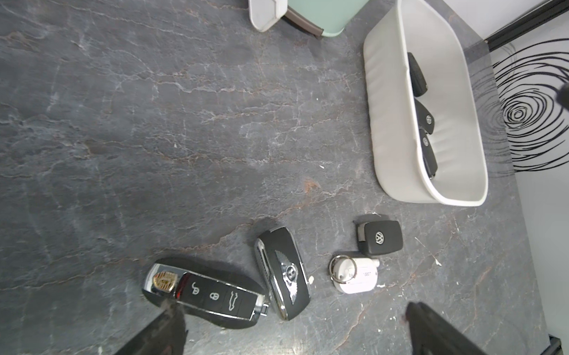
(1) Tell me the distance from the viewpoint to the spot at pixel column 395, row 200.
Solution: The spot at pixel column 395, row 200 sits about 0.295 meters away.
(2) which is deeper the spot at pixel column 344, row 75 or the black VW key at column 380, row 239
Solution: I'd go with the spot at pixel column 344, row 75.
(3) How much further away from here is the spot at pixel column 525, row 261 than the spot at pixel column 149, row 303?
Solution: Just about 0.340 meters.
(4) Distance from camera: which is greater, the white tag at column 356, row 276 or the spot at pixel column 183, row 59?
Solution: The white tag at column 356, row 276 is deeper.
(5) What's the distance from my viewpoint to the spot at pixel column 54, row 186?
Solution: The spot at pixel column 54, row 186 sits about 0.140 meters away.
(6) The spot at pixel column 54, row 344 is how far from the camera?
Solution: About 0.128 meters from the camera.
